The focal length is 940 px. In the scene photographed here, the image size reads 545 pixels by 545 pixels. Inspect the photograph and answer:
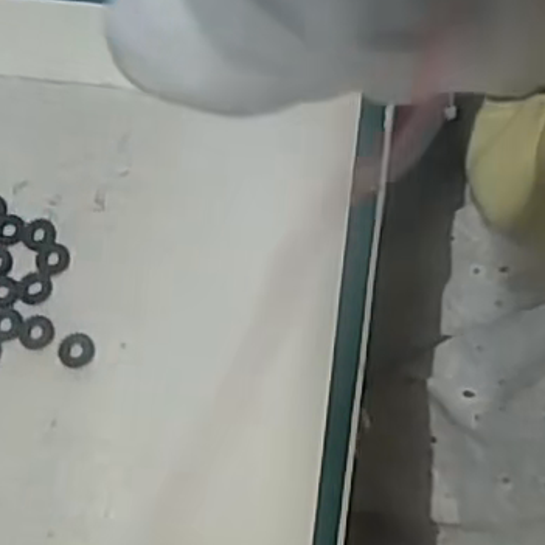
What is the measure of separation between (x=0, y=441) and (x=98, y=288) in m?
0.05

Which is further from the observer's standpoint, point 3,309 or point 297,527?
point 3,309

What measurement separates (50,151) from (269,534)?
14.1 cm

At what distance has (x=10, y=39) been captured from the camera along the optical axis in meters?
0.33

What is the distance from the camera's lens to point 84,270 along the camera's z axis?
0.942 ft

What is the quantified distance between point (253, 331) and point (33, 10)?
150 millimetres

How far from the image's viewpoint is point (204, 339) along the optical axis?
0.896ft

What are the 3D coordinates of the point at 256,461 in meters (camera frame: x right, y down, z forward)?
(-0.004, 0.051, 0.259)

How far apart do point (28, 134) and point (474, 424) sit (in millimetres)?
187

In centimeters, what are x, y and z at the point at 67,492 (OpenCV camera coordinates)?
(-5.7, 6.1, 26.1)

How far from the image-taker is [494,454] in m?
0.35

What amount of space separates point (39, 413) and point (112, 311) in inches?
1.44

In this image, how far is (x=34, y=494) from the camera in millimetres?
261

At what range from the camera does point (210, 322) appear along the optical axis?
10.79 inches

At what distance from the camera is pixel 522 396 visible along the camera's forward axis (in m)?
0.33

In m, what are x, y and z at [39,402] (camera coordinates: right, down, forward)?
(-0.068, 0.038, 0.272)

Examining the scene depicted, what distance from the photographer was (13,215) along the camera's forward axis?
29.7 cm

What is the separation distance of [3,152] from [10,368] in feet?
0.25

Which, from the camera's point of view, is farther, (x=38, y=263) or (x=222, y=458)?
(x=38, y=263)

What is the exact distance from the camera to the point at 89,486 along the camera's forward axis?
0.855ft
